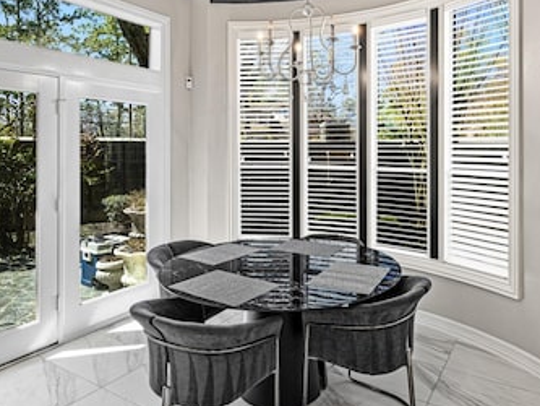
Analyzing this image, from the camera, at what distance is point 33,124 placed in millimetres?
3259

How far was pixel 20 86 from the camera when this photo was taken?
314cm

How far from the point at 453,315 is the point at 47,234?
311 cm

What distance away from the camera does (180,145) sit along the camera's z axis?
4.40m

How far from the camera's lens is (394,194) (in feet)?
12.4

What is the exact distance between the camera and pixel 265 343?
6.94ft

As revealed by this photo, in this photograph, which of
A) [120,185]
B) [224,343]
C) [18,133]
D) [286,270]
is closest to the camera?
[224,343]

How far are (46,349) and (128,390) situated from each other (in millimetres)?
962

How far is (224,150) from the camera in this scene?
441 centimetres

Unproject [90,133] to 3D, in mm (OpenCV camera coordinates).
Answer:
(-1427, -571, 3646)

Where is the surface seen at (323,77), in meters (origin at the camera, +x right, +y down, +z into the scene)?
(0.36, -0.85, 2.89)

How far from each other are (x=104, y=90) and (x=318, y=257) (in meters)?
2.24

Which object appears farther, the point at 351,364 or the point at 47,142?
the point at 47,142

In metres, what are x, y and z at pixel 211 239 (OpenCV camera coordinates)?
(-0.56, 0.33, 4.51)

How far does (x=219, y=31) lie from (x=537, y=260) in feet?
11.1

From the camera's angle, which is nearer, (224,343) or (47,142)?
(224,343)

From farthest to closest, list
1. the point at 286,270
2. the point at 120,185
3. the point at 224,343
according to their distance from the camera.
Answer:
1. the point at 120,185
2. the point at 286,270
3. the point at 224,343

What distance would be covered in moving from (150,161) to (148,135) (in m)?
0.24

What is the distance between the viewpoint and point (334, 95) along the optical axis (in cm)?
398

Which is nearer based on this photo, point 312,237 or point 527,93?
point 527,93

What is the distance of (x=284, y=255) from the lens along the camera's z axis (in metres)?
3.02

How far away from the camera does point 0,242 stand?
3.21 meters

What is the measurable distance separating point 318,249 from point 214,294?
1.06 metres
